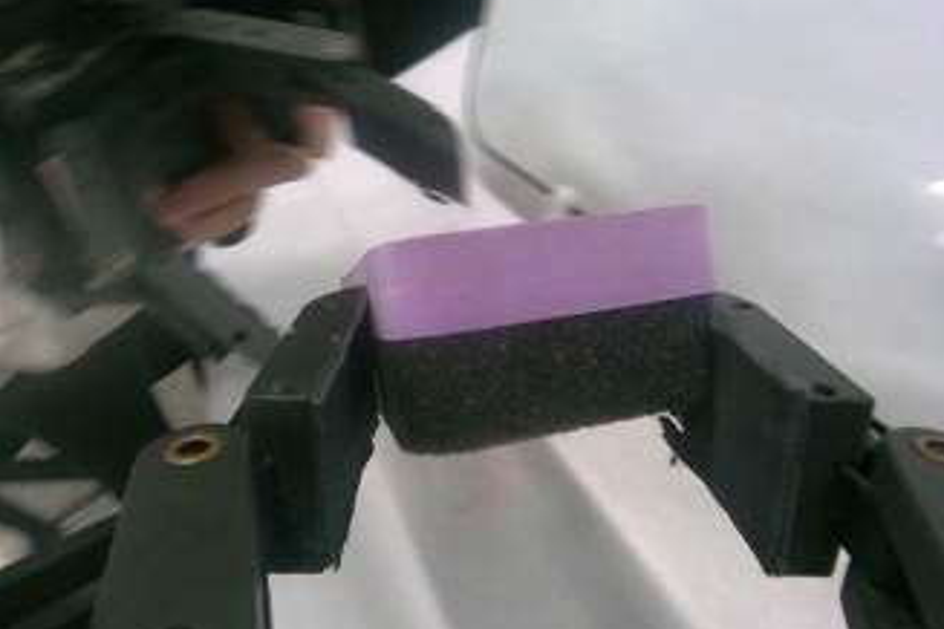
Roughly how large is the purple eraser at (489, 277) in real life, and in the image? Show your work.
Real size: about 4.7 cm
Endpoints: (369, 295), (709, 246)
Size in pixels = sqrt((709 - 369)^2 + (295 - 246)^2) = 344 px
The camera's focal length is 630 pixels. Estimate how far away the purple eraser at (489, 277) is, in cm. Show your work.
Distance from the camera = focal length * real size / size in pixels = 630 * 4.7 / 344 = 8.6 cm
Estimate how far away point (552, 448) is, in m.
0.22
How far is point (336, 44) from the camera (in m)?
0.16
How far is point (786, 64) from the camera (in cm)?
17.2
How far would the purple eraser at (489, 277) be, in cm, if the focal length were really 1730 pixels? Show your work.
Distance from the camera = focal length * real size / size in pixels = 1730 * 4.7 / 344 = 23.6 cm
